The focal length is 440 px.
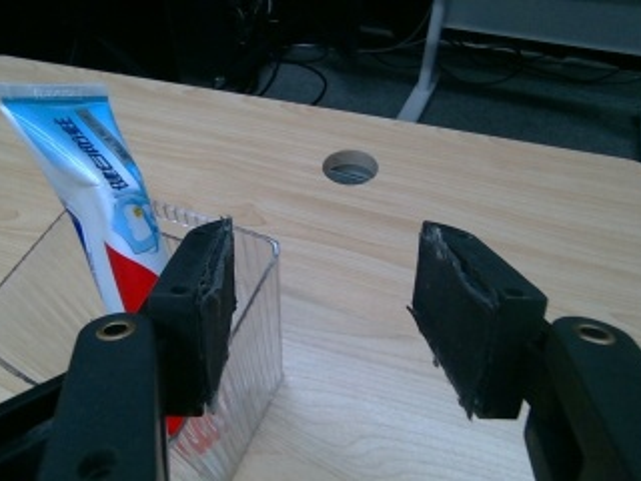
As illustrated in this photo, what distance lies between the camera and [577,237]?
0.34 meters

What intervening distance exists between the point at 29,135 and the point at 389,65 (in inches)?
70.92

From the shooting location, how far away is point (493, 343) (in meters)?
0.07

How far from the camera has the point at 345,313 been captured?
294 mm

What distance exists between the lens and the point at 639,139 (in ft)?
4.78

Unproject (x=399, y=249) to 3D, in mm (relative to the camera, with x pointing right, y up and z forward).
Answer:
(58, -7, 330)

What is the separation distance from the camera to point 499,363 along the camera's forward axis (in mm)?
76

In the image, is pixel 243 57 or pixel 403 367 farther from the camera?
pixel 243 57

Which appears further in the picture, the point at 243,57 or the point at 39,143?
the point at 243,57

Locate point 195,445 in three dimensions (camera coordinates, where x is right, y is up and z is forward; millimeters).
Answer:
(-48, -79, 163)

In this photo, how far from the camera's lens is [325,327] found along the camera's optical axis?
0.941 feet

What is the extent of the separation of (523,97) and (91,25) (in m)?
1.50

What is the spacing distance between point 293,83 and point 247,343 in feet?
5.51

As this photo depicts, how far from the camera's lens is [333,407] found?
0.25 metres

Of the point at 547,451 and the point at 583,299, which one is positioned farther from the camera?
the point at 583,299

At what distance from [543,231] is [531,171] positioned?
7.2 centimetres

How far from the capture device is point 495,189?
0.37 m
